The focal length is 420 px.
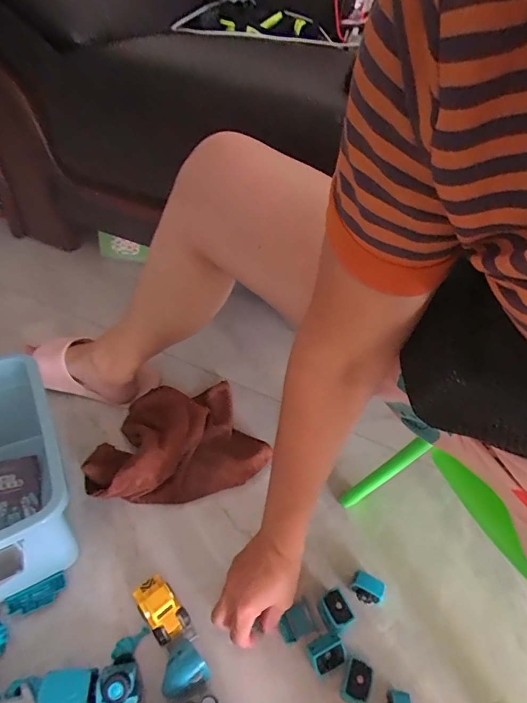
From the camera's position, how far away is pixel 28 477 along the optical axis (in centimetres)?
56.2

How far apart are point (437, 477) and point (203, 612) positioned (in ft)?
1.215

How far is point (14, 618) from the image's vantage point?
0.453m

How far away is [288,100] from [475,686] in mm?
944

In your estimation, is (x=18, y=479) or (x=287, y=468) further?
(x=18, y=479)

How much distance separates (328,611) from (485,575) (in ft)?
0.709

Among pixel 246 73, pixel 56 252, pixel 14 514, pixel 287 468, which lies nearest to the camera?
pixel 287 468

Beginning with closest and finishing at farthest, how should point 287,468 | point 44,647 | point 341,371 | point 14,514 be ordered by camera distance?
point 341,371 → point 287,468 → point 44,647 → point 14,514

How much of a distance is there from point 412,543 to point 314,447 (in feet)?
0.998

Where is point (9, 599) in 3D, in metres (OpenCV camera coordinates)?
(-0.280, 0.273, 0.458)

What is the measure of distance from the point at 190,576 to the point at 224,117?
724mm

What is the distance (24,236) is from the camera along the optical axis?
1.035 m

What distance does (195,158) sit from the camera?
1.364 feet

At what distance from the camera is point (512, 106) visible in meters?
0.158

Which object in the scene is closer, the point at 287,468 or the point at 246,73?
the point at 287,468

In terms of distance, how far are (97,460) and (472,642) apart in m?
0.502

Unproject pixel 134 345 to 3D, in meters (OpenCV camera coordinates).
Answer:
(-0.175, -0.008, 0.565)

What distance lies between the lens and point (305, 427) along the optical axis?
0.346 m

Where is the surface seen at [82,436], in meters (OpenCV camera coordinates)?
(-0.275, 0.129, 0.631)

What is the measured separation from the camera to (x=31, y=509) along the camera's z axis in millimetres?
540

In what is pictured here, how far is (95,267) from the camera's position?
95.8 cm

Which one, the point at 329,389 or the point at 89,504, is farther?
the point at 89,504

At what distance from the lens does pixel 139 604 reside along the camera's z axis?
46.1cm
